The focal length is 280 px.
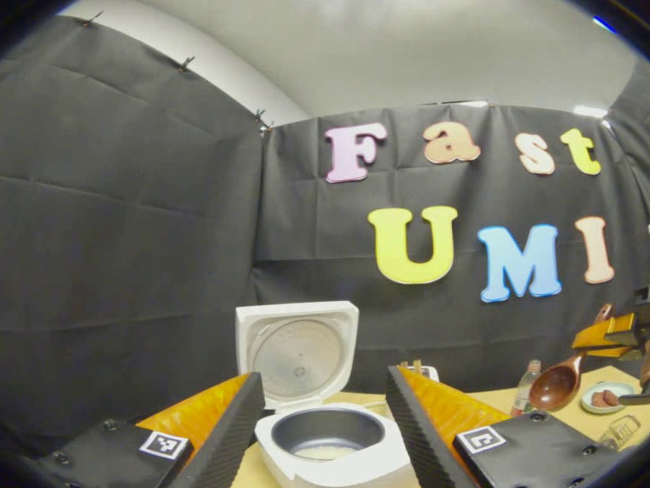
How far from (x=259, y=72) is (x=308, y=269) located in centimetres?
250.9

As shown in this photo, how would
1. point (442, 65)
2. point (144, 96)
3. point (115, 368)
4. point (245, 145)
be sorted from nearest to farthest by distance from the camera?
1. point (115, 368)
2. point (144, 96)
3. point (245, 145)
4. point (442, 65)

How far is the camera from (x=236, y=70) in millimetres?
1915

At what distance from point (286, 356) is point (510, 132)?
4.158 feet

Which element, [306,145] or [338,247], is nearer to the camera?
[338,247]

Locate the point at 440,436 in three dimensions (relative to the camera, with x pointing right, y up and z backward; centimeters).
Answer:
(4.3, -7.9, -6.8)

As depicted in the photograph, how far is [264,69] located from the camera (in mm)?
2205

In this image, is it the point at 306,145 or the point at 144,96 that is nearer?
the point at 144,96

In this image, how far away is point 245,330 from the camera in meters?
0.429

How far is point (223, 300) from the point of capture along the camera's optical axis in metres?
1.036

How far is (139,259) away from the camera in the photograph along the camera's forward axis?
0.705 m

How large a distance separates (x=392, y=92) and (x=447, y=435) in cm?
307.4

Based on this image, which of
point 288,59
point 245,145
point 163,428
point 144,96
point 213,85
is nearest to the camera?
point 163,428

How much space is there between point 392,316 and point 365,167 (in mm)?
713

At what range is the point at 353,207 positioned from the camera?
1109 millimetres

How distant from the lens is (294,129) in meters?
1.348

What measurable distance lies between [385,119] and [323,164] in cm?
39.8

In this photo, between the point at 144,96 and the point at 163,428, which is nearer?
the point at 163,428

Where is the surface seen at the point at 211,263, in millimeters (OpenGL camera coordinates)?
(-448, -88, -1008)

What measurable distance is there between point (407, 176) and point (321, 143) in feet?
1.527

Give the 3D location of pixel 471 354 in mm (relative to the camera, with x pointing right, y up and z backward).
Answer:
(539, -454, -812)

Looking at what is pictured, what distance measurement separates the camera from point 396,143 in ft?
3.622

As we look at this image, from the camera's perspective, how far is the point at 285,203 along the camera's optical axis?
124.6 centimetres
